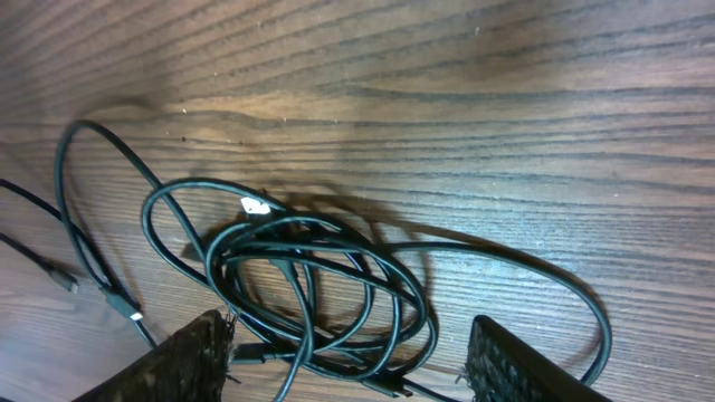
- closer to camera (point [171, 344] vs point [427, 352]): Point [171, 344]
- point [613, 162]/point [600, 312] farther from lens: Point [600, 312]
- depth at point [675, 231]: 127 millimetres
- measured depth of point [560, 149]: 127 millimetres
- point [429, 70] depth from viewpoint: 129 millimetres
